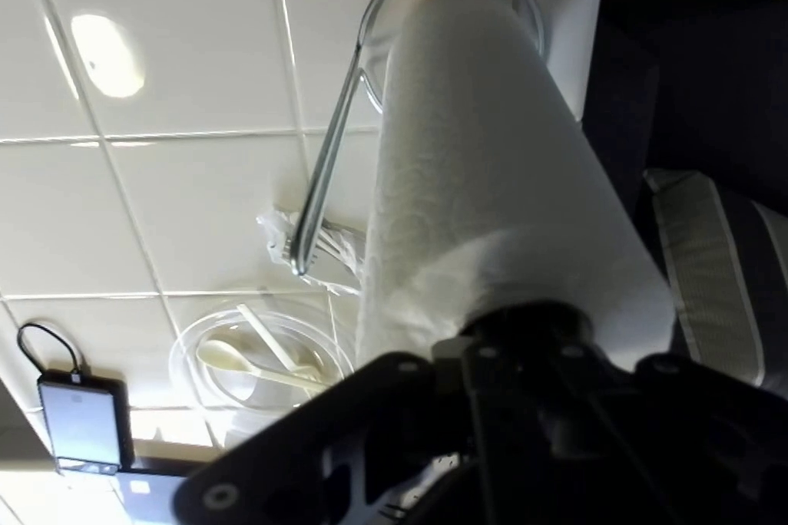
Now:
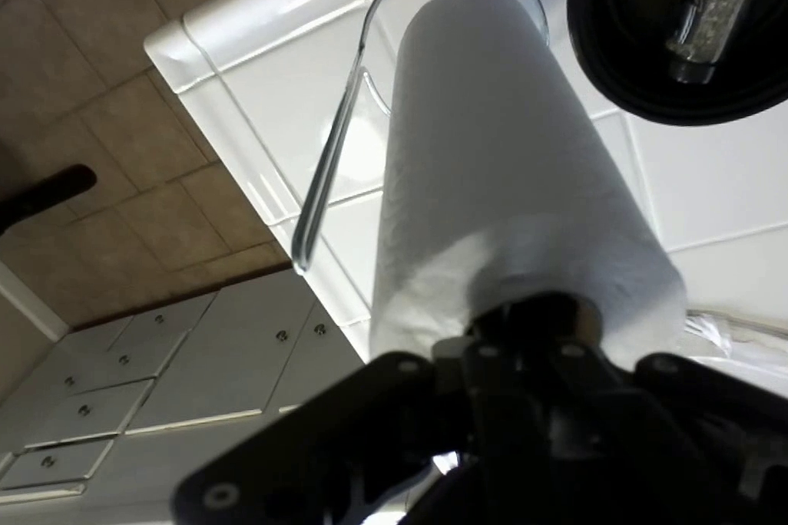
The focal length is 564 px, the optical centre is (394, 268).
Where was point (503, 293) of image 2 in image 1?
moved
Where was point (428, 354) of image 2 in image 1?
moved
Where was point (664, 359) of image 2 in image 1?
on the gripper
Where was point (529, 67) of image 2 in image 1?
moved
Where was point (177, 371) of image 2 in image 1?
out of view
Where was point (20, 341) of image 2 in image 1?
out of view
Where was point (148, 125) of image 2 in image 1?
out of view
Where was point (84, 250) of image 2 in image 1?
out of view
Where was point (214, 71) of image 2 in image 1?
out of view
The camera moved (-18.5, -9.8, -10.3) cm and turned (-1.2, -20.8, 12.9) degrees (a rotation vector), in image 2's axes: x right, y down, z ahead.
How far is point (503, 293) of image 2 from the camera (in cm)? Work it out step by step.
Match in image 1: it moved, so can't triangulate
Depth ≈ 14.8 cm
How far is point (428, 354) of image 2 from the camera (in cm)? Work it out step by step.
Match in image 1: it moved, so can't triangulate
Depth ≈ 16.3 cm
